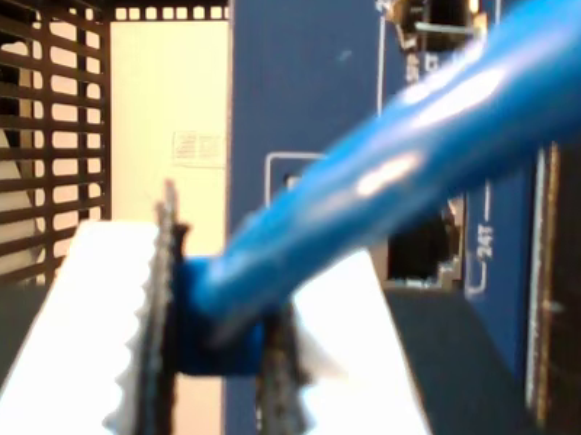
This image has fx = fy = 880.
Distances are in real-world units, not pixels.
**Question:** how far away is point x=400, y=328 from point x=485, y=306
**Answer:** about 1.7 inches

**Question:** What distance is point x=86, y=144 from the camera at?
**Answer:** about 19.4 inches

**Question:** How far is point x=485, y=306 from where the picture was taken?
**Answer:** about 5.0 inches

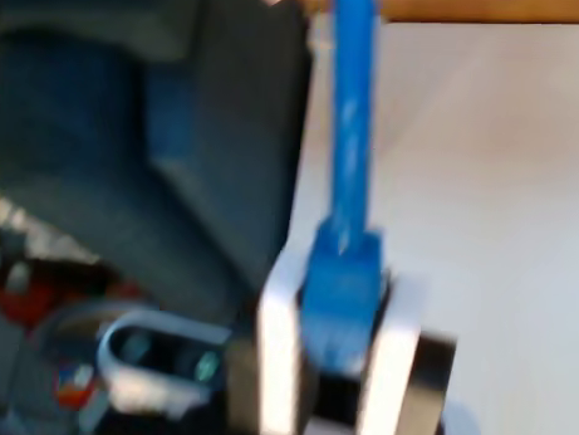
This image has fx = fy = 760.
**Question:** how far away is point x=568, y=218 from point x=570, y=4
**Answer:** about 23.4 inches

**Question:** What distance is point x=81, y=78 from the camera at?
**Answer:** about 45.8 inches

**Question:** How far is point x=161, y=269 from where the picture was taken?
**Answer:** about 55.1 inches

